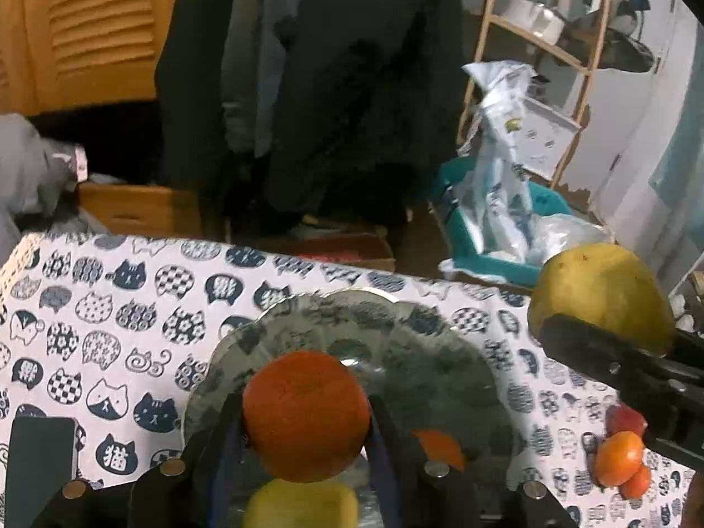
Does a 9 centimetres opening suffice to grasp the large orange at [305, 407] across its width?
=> yes
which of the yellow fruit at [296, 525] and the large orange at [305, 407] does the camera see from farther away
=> the yellow fruit
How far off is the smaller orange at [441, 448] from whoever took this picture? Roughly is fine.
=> 21 centimetres
